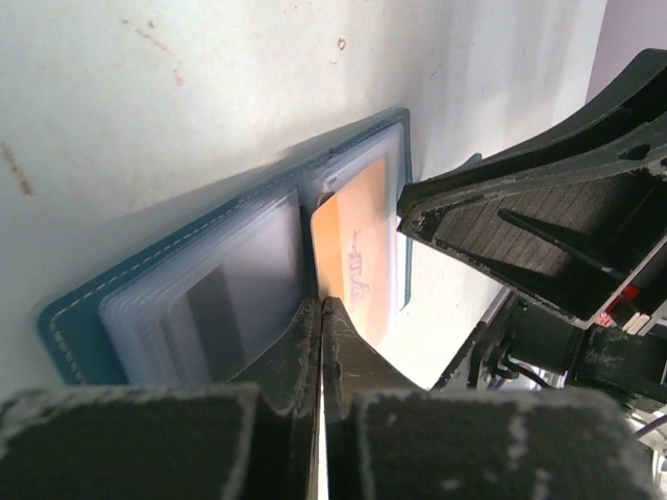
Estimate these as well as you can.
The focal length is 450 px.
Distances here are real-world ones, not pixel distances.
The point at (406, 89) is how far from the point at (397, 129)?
2.1 centimeters.

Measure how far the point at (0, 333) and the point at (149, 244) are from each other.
3.5 centimeters.

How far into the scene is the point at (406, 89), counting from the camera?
19.1 centimeters.

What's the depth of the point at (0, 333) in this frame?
8.6 centimeters.

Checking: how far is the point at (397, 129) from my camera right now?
18.4 centimeters.

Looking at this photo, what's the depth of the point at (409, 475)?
3.0 centimeters.

